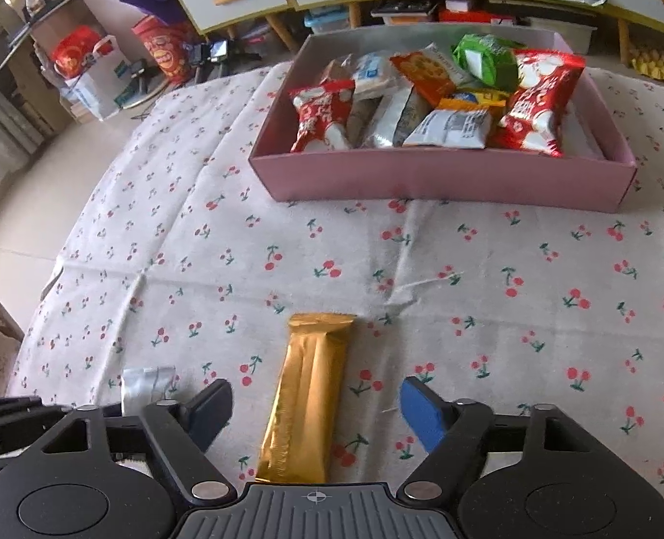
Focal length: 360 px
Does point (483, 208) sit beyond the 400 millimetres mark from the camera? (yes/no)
no
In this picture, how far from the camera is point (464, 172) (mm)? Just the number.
200
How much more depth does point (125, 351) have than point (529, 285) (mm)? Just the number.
53
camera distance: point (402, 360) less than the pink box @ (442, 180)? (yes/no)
yes
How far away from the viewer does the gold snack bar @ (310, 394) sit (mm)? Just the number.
171
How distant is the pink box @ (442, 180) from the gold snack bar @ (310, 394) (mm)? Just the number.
145
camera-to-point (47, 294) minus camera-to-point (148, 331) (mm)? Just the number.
75
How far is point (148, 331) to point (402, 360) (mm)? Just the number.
181
